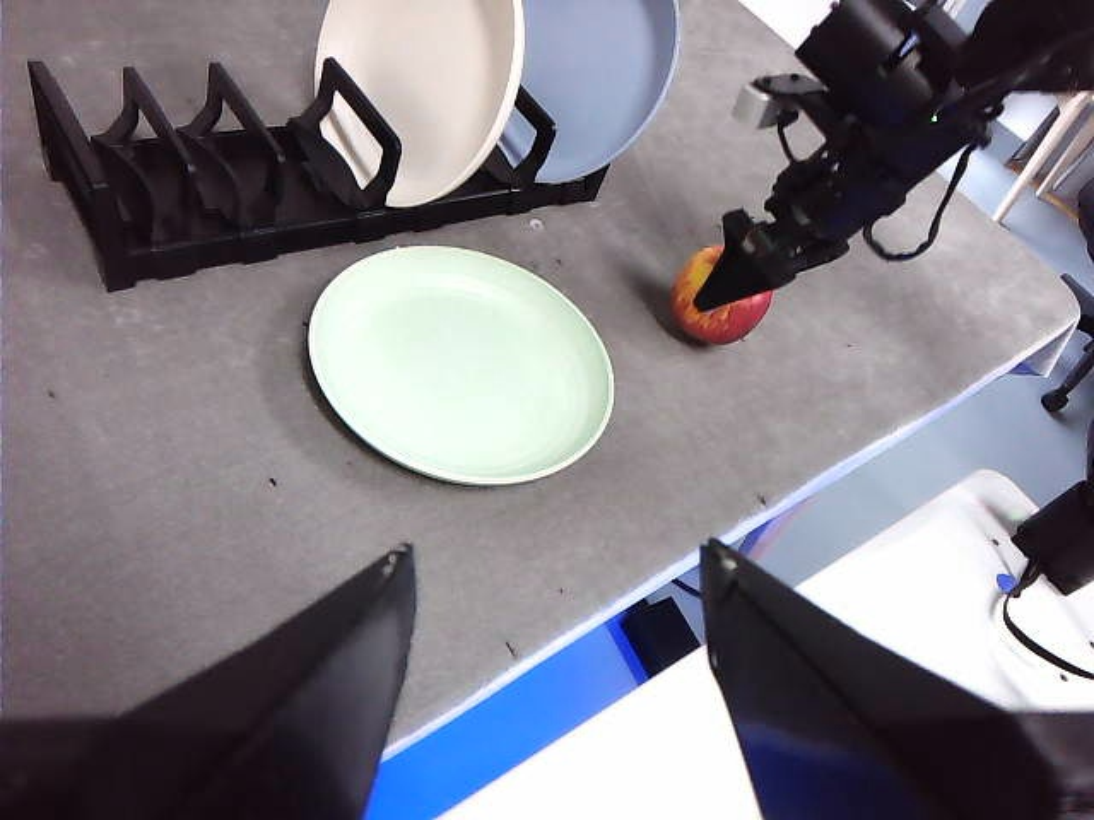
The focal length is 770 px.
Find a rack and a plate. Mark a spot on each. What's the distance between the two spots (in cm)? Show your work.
Rack: pixel (192, 197), depth ≈ 47.4 cm
Plate: pixel (453, 359), depth ≈ 51.7 cm
Difference across the image ≈ 18.0 cm
Depth difference = 51.7 − 47.4 = 4.3 cm
Distance = √(difference across the image² + depth difference²) = √(18.0² + 4.3²) = 18.5 cm
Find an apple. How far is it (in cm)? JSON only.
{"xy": [720, 325], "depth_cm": 59.4}
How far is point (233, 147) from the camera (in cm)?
55.8
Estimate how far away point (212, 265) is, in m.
0.505
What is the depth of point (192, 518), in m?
0.400
